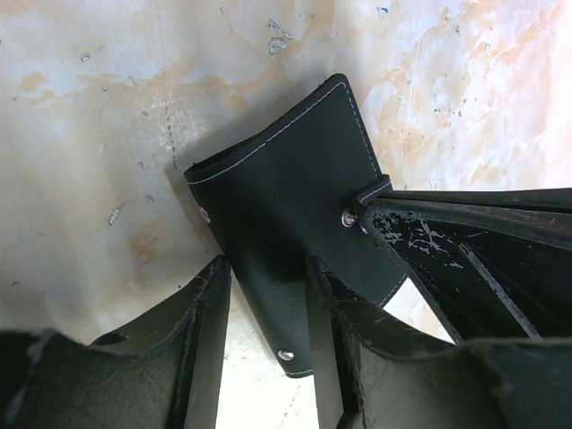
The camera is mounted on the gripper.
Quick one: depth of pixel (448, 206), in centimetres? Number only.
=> 12.3
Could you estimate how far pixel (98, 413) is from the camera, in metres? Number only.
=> 0.041
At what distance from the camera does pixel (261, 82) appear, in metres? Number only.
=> 0.145
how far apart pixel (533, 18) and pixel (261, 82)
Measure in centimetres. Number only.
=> 19.4
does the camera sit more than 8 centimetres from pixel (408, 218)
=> Yes.
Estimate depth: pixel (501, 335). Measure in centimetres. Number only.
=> 12.4
